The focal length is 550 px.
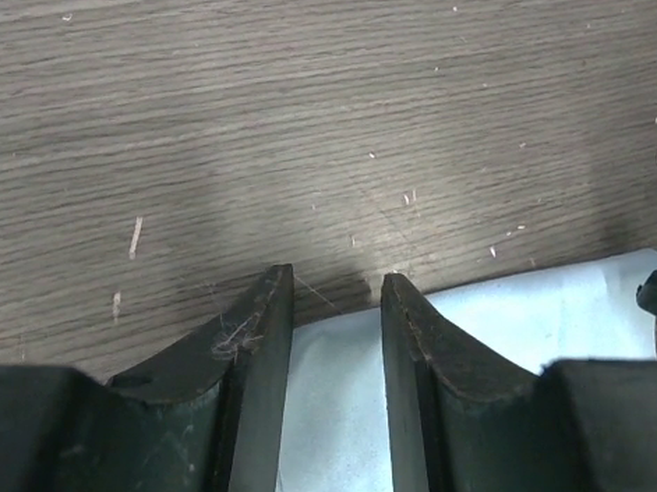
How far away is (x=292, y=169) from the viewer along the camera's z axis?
153 mm

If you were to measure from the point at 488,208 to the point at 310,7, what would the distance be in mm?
82

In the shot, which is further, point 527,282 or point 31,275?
point 527,282

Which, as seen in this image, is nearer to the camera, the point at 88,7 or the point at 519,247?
the point at 88,7

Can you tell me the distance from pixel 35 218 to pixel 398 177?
3.86 inches

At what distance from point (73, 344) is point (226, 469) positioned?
0.086 m

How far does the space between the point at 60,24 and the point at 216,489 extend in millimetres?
122

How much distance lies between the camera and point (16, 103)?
0.435 feet

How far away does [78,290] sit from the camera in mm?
138

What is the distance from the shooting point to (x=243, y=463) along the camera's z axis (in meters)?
0.080

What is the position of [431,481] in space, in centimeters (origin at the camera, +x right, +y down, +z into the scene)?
(1.3, 2.9, 6.9)

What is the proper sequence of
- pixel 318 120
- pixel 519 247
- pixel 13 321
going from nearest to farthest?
pixel 13 321 → pixel 318 120 → pixel 519 247

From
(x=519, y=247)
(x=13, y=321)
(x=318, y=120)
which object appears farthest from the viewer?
(x=519, y=247)

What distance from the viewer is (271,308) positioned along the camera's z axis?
112 mm

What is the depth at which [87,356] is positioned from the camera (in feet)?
0.454

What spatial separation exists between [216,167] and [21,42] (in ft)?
0.183

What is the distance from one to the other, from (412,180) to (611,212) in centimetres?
7.8

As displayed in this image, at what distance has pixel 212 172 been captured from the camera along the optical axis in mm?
147

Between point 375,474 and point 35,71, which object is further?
point 375,474

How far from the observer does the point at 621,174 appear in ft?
0.618

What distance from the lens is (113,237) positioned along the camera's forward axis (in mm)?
140

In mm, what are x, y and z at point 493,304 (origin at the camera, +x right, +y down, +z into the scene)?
(51, 18, 170)

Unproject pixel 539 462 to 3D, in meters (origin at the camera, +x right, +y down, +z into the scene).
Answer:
(0.016, 0.017, 0.042)
